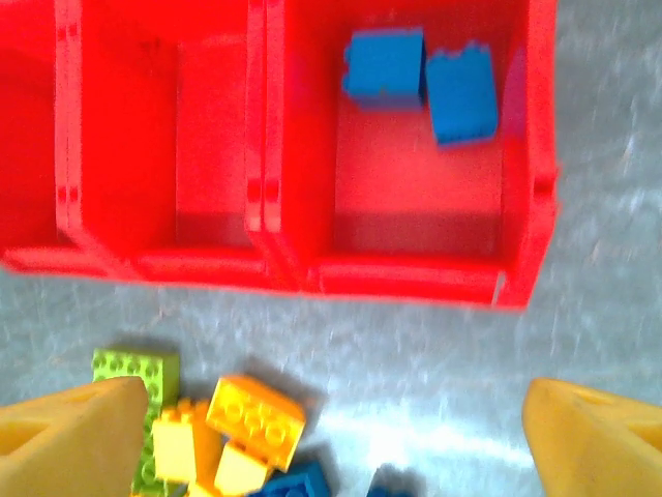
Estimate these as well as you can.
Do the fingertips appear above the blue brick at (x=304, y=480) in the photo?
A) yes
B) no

A

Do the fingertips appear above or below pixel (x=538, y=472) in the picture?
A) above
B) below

A

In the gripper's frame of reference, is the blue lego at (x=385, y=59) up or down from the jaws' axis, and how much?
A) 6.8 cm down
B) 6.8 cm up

B

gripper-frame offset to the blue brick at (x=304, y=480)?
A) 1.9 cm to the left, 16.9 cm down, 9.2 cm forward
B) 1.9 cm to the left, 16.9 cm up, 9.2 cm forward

A

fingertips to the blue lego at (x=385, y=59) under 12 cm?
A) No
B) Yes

A

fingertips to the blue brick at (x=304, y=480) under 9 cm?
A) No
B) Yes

A

